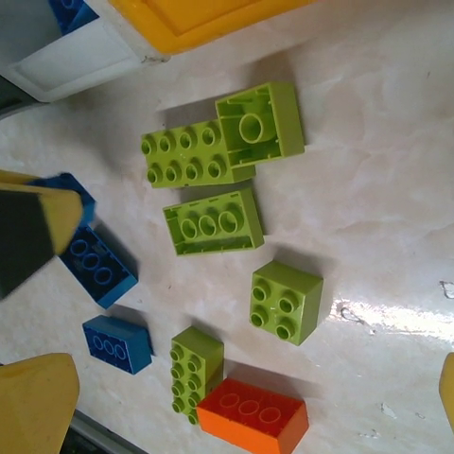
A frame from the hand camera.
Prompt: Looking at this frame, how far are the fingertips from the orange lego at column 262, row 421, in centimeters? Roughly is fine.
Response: 14

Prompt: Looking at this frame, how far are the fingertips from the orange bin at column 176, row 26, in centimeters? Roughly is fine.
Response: 14

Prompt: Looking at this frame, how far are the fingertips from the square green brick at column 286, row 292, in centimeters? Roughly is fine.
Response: 9

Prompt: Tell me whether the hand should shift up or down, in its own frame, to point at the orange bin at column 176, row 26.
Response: up

